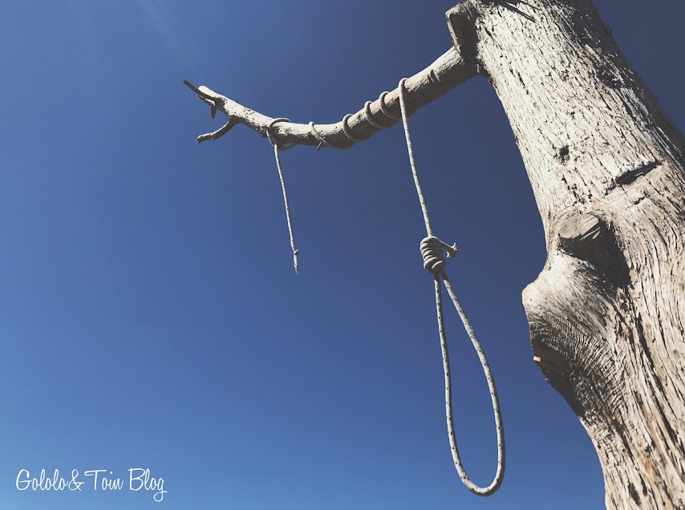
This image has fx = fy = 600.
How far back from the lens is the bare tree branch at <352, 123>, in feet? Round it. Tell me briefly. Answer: Roughly 7 feet.
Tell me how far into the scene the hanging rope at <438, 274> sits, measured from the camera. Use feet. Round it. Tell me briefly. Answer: Depth: 5 feet.
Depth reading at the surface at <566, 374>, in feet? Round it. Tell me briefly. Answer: Maybe 4 feet.
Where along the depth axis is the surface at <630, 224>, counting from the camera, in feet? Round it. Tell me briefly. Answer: Close to 3 feet.
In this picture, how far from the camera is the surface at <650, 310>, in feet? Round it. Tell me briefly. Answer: Roughly 3 feet from the viewpoint.
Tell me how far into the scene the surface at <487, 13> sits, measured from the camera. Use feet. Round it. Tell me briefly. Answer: Around 5 feet.
